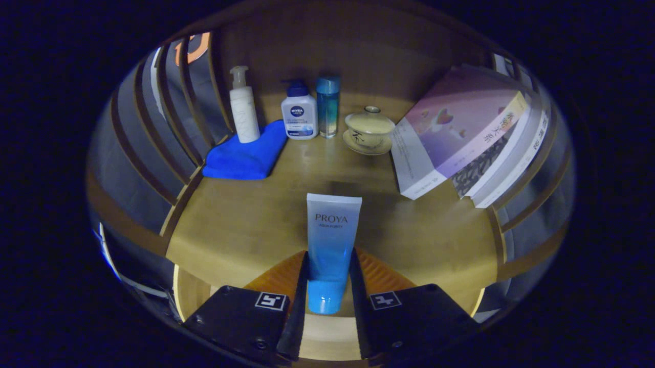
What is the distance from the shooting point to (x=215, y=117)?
0.787 ft

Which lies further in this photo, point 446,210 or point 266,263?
point 446,210

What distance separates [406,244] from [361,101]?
0.27 m

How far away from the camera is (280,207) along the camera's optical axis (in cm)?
20.2

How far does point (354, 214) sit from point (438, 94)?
244 millimetres

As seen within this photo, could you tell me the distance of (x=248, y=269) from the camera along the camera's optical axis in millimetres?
145

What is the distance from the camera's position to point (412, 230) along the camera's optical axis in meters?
0.18

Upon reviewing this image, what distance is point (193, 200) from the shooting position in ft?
0.65

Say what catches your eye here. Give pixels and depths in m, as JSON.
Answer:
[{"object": "pump bottle", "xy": [243, 105], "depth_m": 0.223}, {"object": "wooden countertop", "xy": [240, 225], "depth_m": 0.182}, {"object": "folded blue cloth", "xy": [248, 153], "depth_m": 0.240}, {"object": "lidded cup", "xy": [369, 130], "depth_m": 0.223}, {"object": "blue tube", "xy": [330, 245], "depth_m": 0.117}]

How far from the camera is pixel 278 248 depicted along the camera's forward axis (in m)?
0.17

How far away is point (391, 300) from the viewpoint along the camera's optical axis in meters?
0.06

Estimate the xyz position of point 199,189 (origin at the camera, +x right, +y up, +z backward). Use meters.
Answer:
(-0.229, -0.005, -0.215)

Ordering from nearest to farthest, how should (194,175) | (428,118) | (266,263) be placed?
(266,263)
(428,118)
(194,175)

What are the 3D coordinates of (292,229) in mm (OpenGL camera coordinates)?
(-46, -58, -183)

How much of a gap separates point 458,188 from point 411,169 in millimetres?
113

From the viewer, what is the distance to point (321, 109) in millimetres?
251

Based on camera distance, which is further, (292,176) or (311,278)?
(292,176)

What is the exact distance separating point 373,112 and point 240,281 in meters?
0.32
